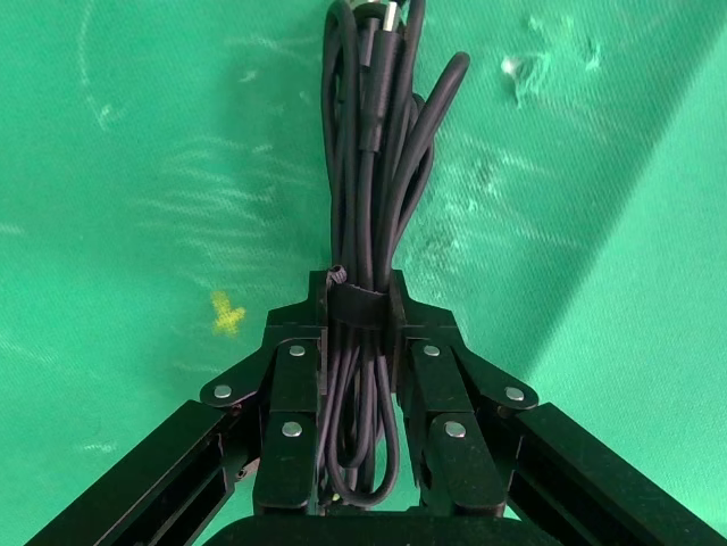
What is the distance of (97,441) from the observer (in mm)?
181

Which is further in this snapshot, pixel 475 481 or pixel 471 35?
pixel 471 35

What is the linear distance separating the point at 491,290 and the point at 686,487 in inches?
4.80

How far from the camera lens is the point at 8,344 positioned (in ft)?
0.555

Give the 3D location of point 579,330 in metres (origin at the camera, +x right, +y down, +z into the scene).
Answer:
(0.081, 0.022, 0.191)

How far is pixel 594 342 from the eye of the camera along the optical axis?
0.193 meters

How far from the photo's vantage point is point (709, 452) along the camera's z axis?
20.9 centimetres

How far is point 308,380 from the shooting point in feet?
0.355

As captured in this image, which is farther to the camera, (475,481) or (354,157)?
(354,157)

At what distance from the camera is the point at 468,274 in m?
0.183

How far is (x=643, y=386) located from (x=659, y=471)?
0.040m

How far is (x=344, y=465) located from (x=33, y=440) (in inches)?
4.76

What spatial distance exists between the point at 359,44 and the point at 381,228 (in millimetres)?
53

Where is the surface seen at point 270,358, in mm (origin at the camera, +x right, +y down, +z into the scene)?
(-23, 21, 119)

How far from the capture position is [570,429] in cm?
10.0

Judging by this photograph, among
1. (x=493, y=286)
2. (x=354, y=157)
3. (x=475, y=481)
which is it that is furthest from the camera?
(x=493, y=286)

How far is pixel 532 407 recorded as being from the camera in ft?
0.349

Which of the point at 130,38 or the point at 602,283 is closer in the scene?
the point at 130,38

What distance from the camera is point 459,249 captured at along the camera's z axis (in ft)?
0.592

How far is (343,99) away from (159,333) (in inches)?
4.09

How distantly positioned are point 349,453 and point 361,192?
0.279 ft

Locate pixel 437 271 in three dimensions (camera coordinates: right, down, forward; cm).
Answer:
(2.7, -0.1, 18.2)

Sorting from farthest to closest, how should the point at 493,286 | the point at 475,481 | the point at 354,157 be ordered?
1. the point at 493,286
2. the point at 354,157
3. the point at 475,481
